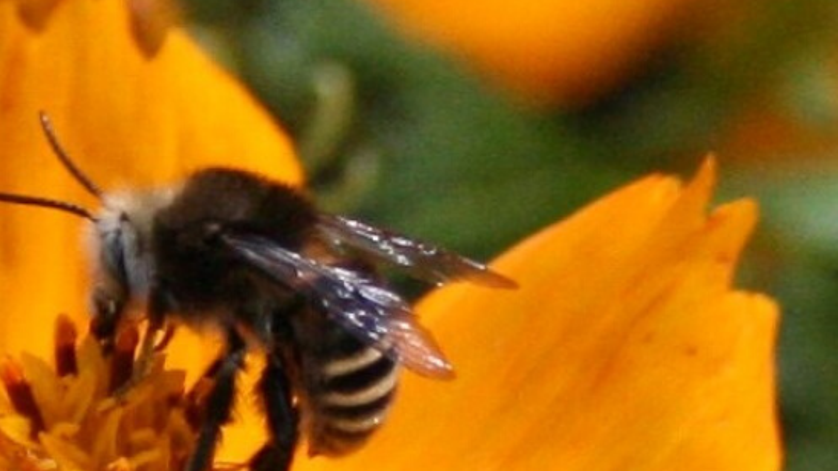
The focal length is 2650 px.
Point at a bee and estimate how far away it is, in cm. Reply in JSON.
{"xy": [265, 306], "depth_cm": 8.1}
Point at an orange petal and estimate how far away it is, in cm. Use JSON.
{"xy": [22, 251], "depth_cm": 9.1}
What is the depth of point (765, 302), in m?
0.096
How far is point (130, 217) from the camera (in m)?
0.081
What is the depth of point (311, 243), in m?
0.082
